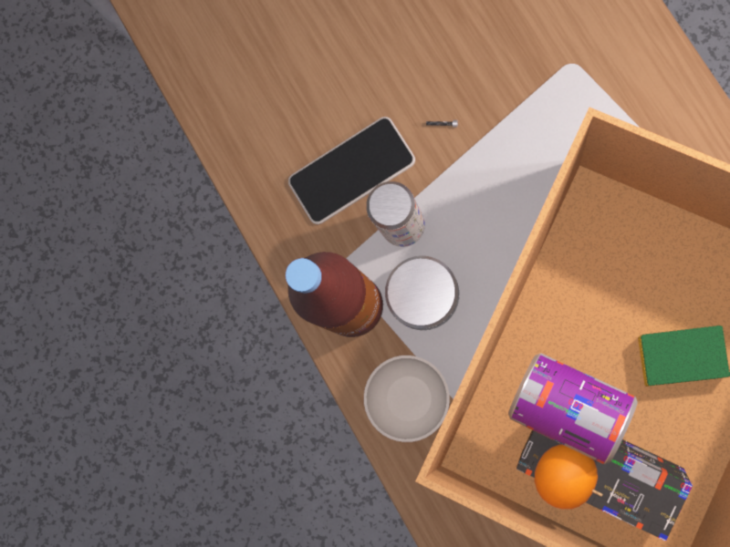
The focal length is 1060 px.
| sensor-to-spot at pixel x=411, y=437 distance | 121.6 cm |
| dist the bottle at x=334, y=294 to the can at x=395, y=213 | 14.2 cm |
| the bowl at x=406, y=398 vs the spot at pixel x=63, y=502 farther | the spot at pixel x=63, y=502 |
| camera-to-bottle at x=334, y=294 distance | 104.3 cm |
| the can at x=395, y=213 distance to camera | 113.8 cm |
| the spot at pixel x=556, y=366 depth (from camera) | 105.5 cm |
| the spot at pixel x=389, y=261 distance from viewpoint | 126.9 cm |
